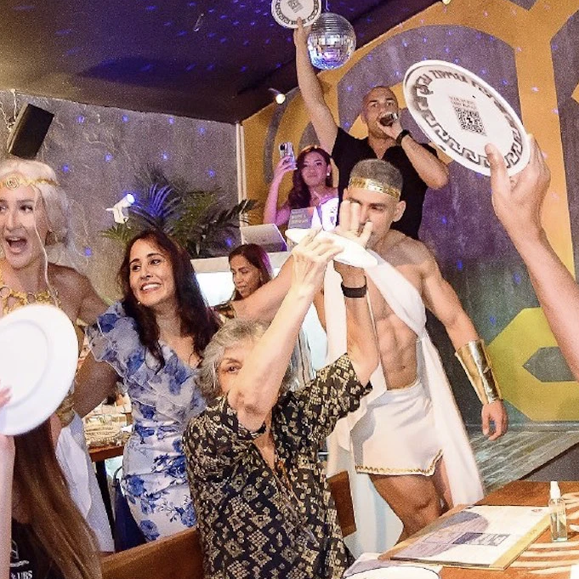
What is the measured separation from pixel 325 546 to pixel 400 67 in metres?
5.87

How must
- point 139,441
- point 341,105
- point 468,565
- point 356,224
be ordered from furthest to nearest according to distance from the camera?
point 341,105
point 139,441
point 356,224
point 468,565

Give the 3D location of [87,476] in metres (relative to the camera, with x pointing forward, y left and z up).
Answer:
(2.77, 0.64, -0.60)

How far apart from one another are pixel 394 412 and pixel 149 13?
11.0 feet

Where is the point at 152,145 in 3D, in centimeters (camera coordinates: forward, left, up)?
(696, 110, 115)

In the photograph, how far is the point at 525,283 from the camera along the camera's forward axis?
6828mm

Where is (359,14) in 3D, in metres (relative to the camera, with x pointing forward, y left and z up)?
(6.92, -0.56, 2.19)

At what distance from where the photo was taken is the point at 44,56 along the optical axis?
5.61 metres

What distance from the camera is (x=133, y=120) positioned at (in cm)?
684

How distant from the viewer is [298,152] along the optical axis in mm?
7841

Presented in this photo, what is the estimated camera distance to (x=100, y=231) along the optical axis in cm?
654

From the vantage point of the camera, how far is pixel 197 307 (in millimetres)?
2906

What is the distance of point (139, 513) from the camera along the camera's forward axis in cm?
274

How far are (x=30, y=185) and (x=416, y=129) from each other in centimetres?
482

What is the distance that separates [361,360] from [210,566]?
68cm

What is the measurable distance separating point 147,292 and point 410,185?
10.7ft

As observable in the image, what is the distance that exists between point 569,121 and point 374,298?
388 cm

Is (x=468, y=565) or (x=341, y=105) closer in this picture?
(x=468, y=565)

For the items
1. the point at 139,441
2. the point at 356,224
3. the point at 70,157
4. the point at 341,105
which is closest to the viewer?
the point at 356,224

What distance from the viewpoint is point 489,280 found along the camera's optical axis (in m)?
6.98

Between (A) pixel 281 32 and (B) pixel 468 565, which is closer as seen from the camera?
(B) pixel 468 565

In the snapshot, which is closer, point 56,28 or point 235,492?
point 235,492

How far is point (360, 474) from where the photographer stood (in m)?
3.49
